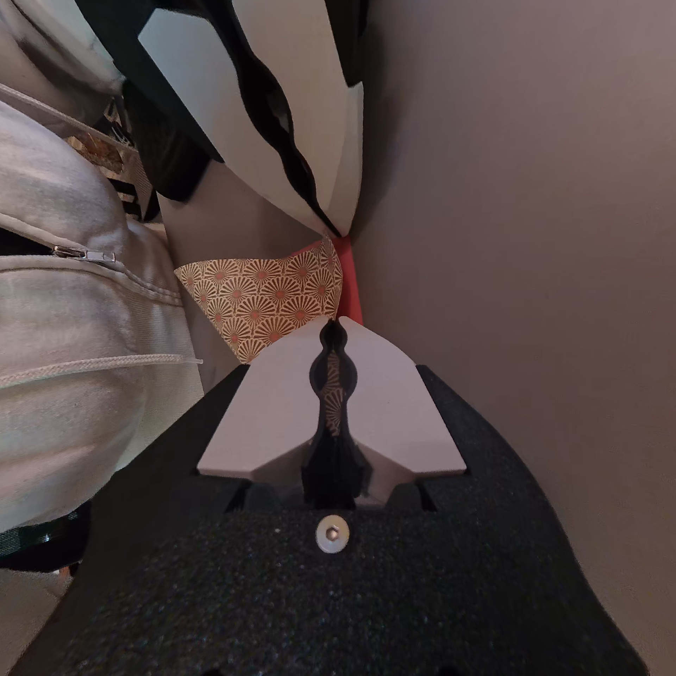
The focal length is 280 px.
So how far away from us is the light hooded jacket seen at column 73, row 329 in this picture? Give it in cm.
About 17.4 cm.

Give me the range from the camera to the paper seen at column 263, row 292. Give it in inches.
About 6.2 in.

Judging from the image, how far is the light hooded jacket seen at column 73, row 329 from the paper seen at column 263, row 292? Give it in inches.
About 4.8 in.

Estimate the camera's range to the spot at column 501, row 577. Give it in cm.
About 4.5 cm.

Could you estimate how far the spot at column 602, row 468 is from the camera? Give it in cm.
About 8.9 cm.

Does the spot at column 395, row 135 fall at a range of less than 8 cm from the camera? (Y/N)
N.

